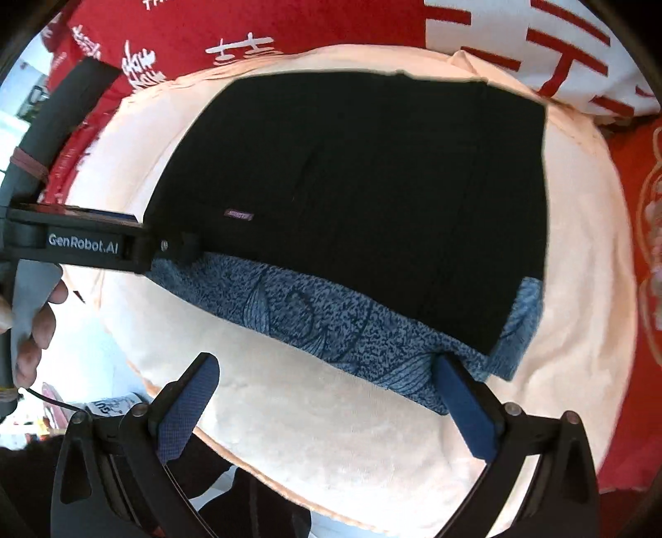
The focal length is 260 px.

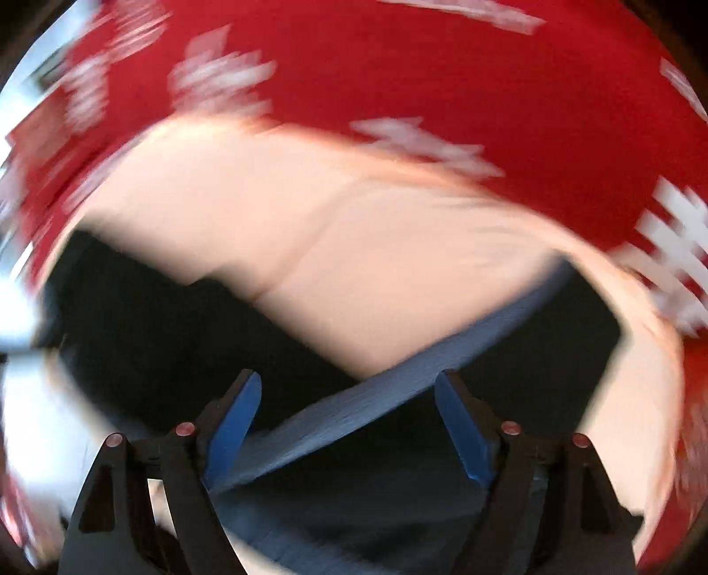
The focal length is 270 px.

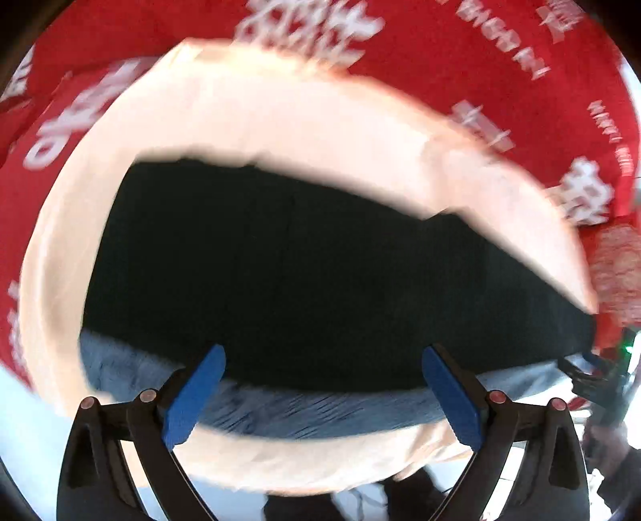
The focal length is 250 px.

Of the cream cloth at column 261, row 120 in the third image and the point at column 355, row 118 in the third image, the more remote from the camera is the point at column 355, row 118 in the third image.
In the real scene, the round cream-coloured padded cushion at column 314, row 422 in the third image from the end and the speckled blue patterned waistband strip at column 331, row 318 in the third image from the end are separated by 3.4 inches, point to point.
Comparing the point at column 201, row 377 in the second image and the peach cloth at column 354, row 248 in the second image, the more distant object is the peach cloth at column 354, row 248 in the second image.
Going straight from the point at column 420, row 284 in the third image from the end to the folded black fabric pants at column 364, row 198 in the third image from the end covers 2.0 inches.
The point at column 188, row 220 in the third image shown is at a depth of 7.5 inches.
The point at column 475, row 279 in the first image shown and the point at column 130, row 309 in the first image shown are 13.2 inches apart.
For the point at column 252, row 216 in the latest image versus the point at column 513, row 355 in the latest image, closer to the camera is the point at column 252, row 216 in the latest image.
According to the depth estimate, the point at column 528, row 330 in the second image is 7.8 inches from the camera.
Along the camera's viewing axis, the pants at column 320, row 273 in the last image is 8.6 inches out.
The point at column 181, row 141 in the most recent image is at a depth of 8.4 inches.
